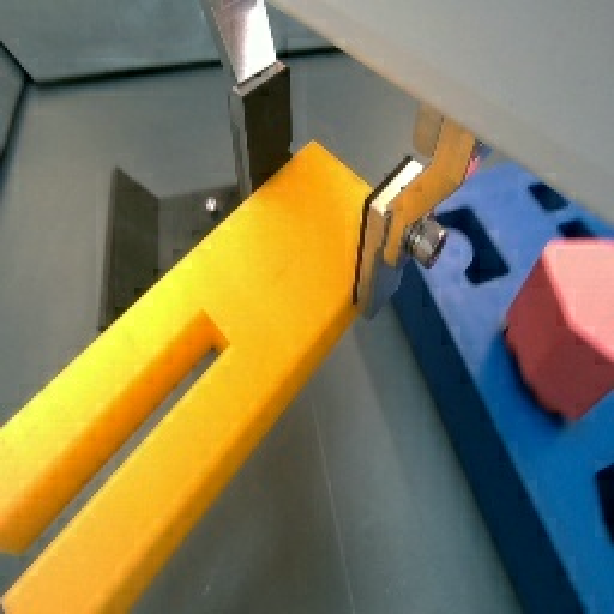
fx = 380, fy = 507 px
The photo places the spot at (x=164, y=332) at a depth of 12.9 cm.
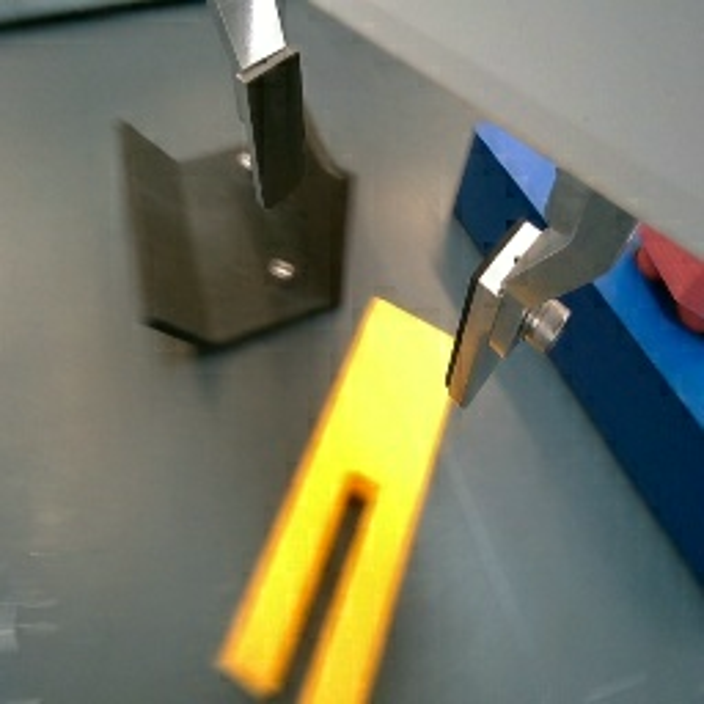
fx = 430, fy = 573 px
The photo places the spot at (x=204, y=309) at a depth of 23.9 cm.
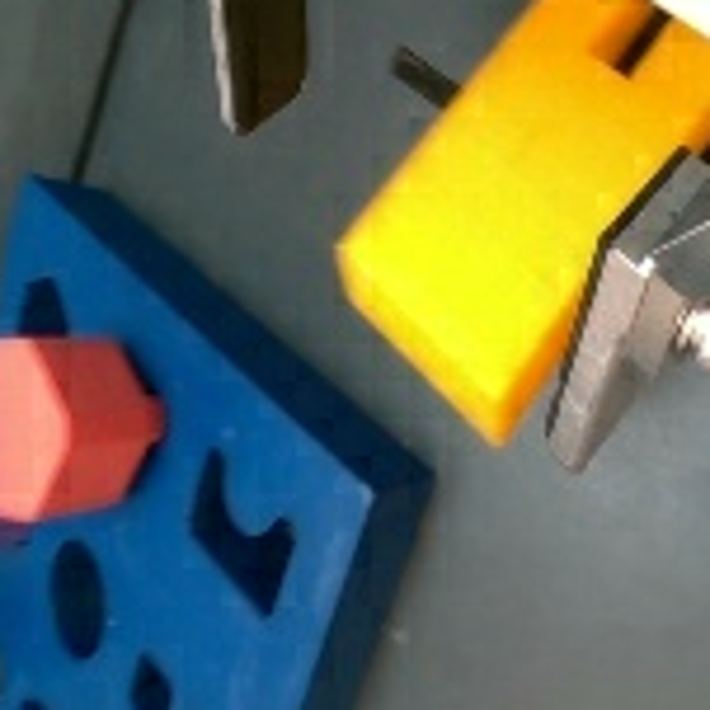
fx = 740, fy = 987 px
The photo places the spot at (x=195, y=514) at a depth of 30.5 cm.
